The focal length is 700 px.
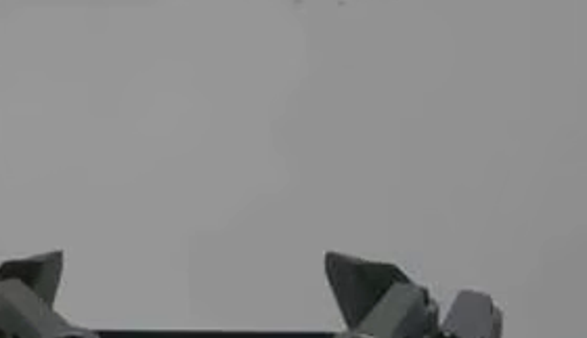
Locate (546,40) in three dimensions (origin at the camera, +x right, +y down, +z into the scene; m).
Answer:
(0.149, -0.078, 0.447)

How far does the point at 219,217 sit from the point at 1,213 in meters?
0.118

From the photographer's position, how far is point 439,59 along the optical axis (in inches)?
17.29

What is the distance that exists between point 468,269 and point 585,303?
4.5cm

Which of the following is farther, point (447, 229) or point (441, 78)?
point (441, 78)

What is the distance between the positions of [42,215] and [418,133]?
20.5 centimetres

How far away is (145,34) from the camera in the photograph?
47.2 centimetres

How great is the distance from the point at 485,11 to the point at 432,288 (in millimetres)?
226

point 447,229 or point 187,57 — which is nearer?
point 447,229

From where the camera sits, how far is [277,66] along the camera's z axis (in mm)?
439

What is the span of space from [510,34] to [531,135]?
0.308 feet

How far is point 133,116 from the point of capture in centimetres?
40.8

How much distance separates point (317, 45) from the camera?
1.486ft

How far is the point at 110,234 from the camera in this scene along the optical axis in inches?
13.48

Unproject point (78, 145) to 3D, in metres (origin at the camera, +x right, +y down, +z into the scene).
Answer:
(-0.125, -0.013, 0.390)

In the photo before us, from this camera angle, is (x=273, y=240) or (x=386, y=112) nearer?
(x=273, y=240)

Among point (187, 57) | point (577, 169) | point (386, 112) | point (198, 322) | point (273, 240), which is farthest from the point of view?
point (187, 57)

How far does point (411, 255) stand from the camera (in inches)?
13.10

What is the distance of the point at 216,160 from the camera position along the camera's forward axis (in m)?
0.379

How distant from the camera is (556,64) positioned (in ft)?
1.415

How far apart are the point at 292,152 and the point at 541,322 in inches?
5.62

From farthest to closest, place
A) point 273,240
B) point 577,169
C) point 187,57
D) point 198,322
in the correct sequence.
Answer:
point 187,57
point 577,169
point 273,240
point 198,322

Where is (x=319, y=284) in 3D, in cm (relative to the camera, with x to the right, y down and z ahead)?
(1.0, 5.0, 32.1)
